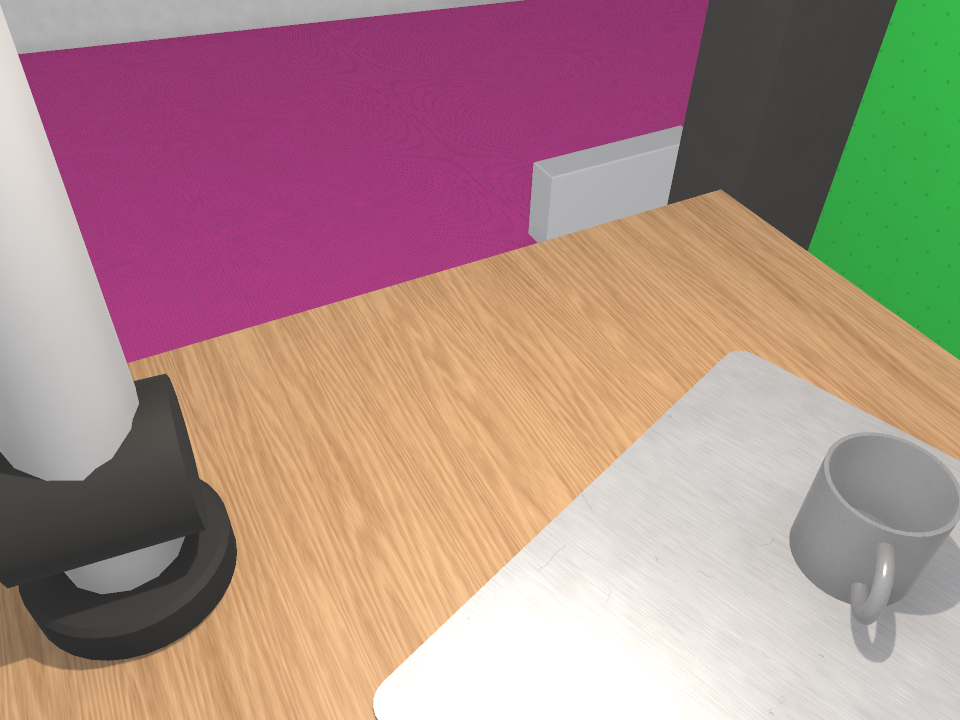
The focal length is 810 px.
The estimated distance from the mug at [887, 498] to the spot at pixel [173, 614] is 18.8 inches.
The spot at pixel [814, 522] has a depth from the camera of 20.6 inches.
The scene depth at the spot at pixel [64, 574] is 19.6 inches.
From the lens, the spot at pixel [29, 218] is about 13.9 inches away.
The range from the camera to the mug at [887, 498] is 22.1 inches.
Between the spot at pixel [838, 461] and the spot at pixel [847, 244], the one that comes first in depth is the spot at pixel [838, 461].
From the lens, the spot at pixel [205, 440] is about 24.6 inches away.
From the lens, the spot at pixel [173, 614] is about 19.1 inches away.
